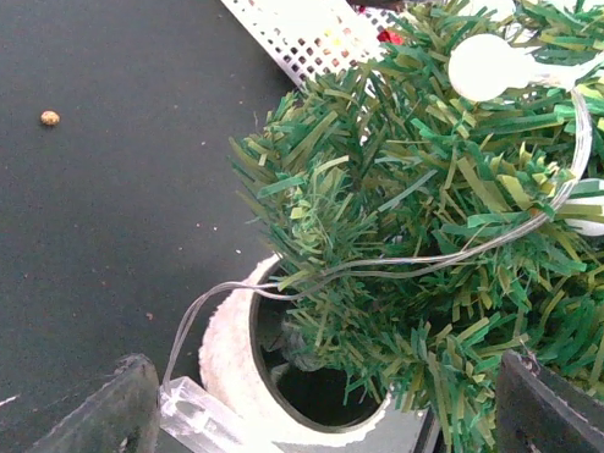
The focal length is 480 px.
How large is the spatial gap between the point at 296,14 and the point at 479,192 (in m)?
0.31

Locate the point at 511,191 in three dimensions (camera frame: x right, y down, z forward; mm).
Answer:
(46, -8, 103)

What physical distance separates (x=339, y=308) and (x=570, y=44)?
0.10m

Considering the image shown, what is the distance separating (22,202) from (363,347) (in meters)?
0.20

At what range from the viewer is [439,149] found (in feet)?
0.41

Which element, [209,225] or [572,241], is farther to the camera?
[209,225]

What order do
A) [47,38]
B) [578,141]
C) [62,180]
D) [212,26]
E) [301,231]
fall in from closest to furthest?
[578,141], [301,231], [62,180], [47,38], [212,26]

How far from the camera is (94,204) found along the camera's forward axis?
0.28m

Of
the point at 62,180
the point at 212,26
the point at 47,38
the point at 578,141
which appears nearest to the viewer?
the point at 578,141

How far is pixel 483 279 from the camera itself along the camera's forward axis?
0.12 m

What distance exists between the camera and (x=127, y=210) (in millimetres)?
289

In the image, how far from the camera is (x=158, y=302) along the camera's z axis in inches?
10.91

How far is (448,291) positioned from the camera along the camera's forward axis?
0.435 ft

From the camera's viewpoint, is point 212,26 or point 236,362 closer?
point 236,362

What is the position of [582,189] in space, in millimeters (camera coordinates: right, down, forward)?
(66, -9, 108)

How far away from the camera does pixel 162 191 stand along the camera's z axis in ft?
1.01

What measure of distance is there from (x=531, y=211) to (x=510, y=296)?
0.03 m

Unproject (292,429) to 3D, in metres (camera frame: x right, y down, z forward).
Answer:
(-0.004, 0.095, 0.226)

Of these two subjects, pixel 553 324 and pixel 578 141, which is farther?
pixel 553 324

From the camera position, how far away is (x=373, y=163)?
14.4cm

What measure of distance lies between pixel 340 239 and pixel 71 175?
0.652ft

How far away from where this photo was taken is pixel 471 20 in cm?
13.4
